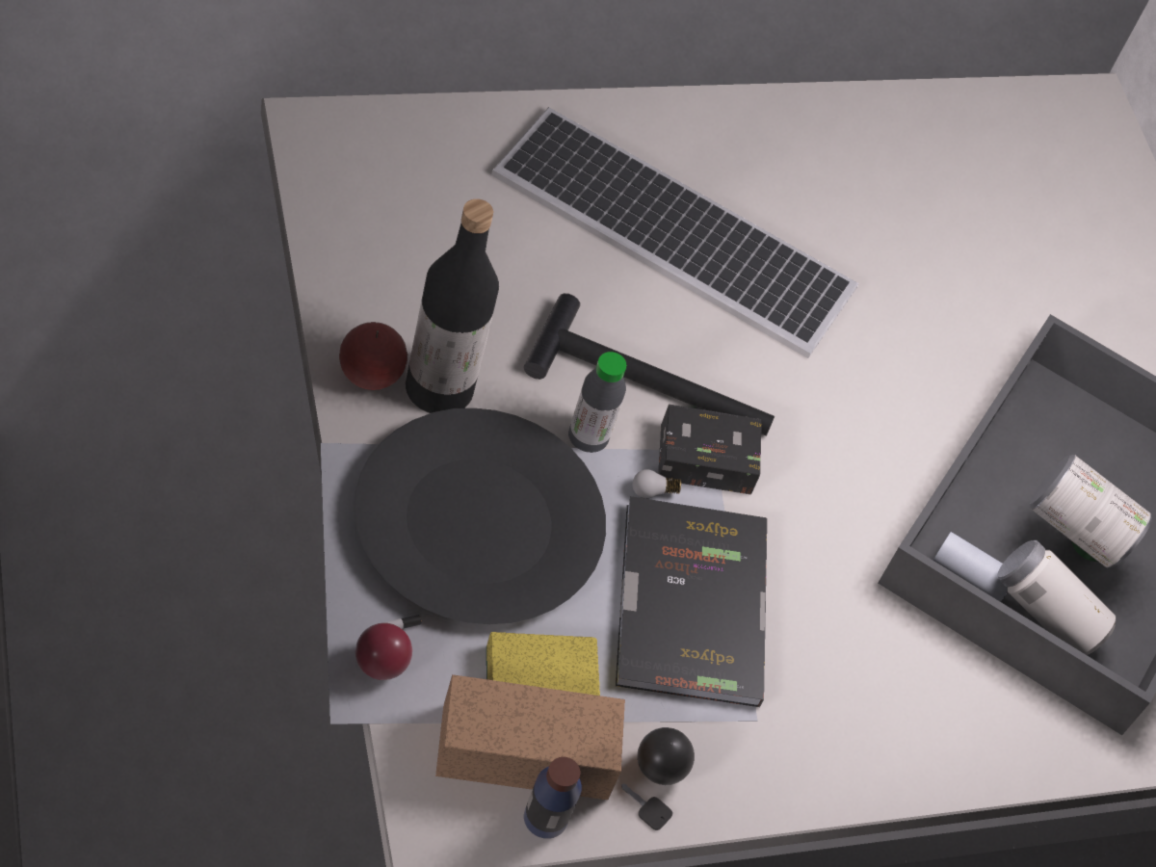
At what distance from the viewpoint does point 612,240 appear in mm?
2498

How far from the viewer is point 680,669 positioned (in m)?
2.18

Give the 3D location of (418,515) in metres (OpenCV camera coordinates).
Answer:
(-0.167, 0.086, 2.243)

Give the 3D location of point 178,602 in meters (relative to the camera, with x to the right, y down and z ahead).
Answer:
(-0.544, 0.230, 2.912)

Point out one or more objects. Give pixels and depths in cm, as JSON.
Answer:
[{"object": "box", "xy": [529, 734], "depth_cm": 205.3}, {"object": "key", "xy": [651, 809], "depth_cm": 210.2}]

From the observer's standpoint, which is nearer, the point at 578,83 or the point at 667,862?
the point at 667,862

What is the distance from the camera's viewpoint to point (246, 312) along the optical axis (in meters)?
3.21

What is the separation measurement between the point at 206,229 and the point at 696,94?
3.113ft

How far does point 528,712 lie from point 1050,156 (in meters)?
1.11

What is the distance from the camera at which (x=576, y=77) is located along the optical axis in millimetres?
3605

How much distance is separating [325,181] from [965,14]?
176.9 cm

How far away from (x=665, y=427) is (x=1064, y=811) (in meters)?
1.02

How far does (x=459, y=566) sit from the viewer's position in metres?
2.22

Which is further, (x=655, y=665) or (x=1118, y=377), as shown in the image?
(x=1118, y=377)

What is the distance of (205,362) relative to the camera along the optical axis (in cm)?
314.2

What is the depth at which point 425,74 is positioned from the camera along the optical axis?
354.6 centimetres

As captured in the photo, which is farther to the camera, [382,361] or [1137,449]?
[1137,449]

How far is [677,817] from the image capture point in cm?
210.6
